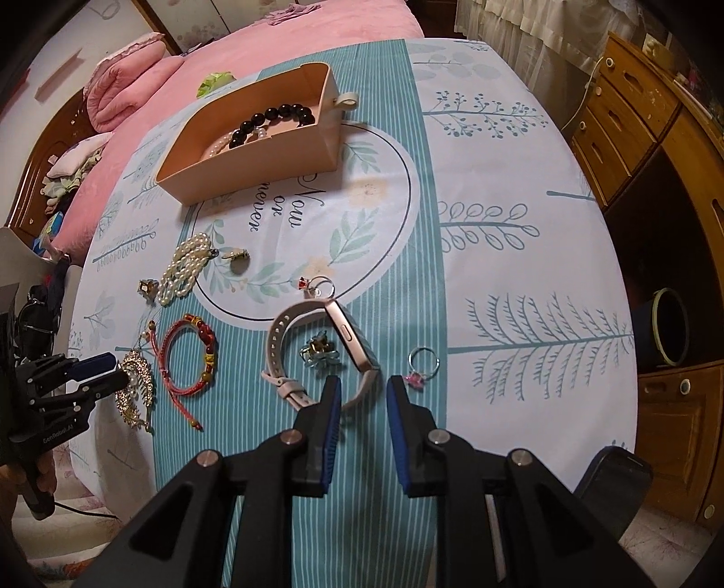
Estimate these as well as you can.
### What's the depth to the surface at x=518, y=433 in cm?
12.8 centimetres

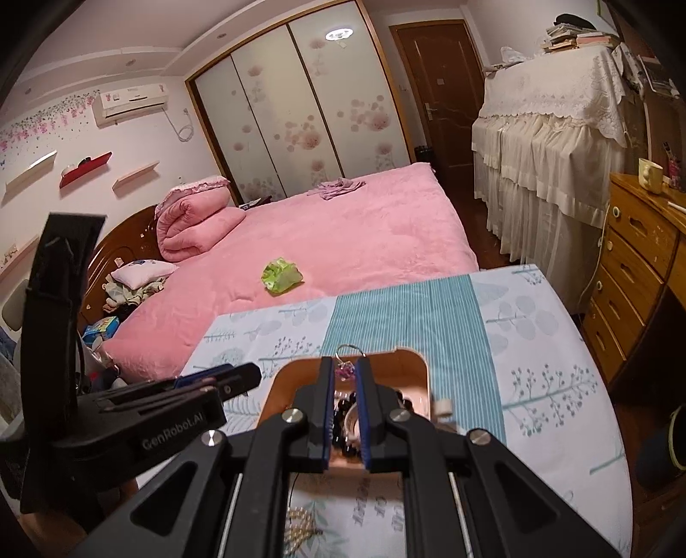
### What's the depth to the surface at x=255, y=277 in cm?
94.7 centimetres

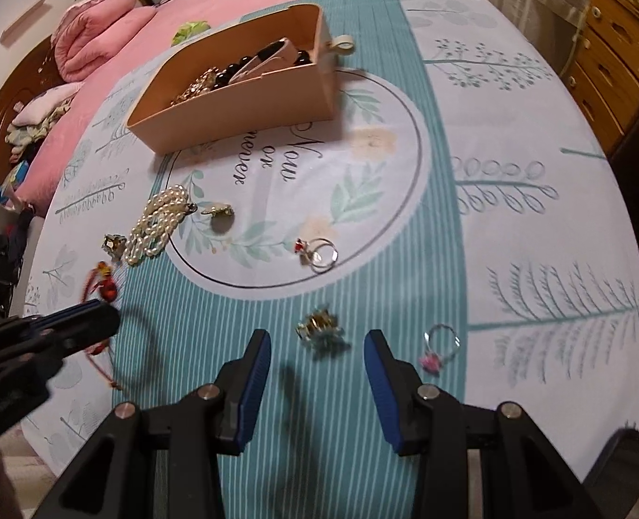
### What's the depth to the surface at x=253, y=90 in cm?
16.0 centimetres

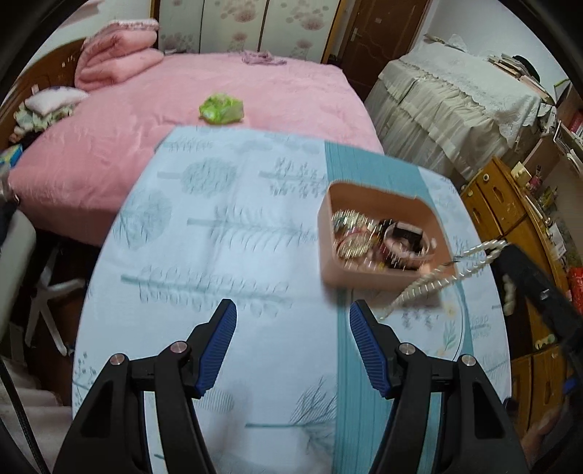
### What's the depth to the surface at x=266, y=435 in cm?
14.9 centimetres

